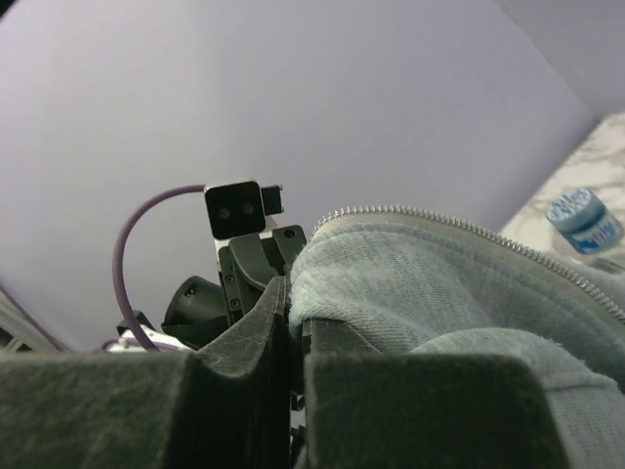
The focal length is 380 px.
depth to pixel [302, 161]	729 millimetres.
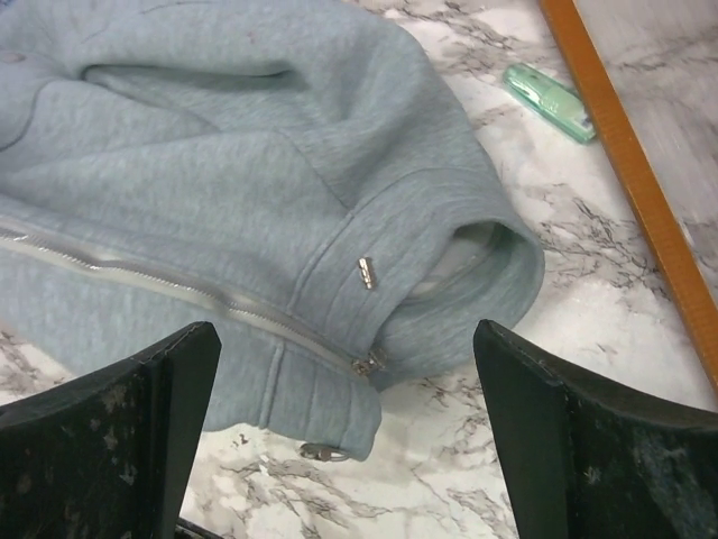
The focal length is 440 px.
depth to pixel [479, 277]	332 millimetres.
